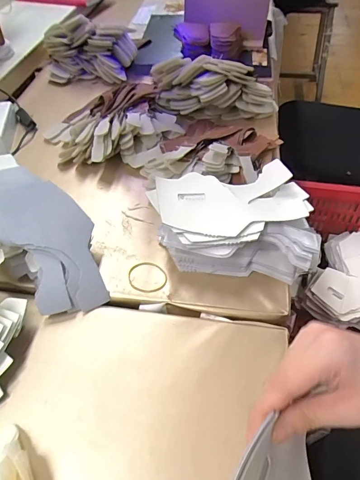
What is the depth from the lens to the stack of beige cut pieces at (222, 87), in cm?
63.6
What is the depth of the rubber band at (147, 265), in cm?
44.2
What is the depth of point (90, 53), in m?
0.71
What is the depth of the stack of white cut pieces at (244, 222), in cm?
44.8
